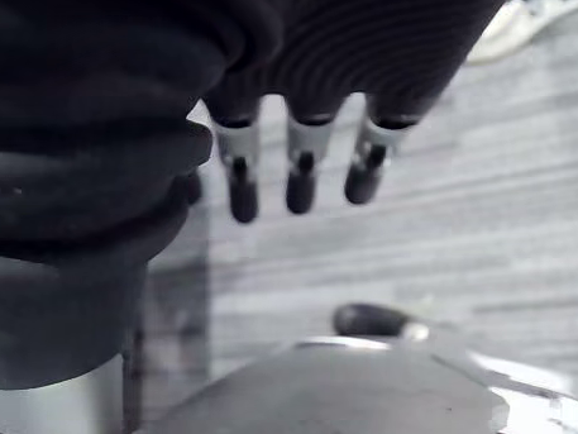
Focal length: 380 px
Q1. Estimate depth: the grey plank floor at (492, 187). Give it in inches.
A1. 21.3 inches

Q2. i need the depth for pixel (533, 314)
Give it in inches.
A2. 19.5 inches

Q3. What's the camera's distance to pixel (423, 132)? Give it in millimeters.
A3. 586 millimeters

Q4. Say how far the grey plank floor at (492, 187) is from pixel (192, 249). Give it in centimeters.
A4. 48.3 centimeters

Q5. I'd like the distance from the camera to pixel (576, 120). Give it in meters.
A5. 0.527 meters

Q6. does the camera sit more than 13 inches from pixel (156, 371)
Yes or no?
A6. yes

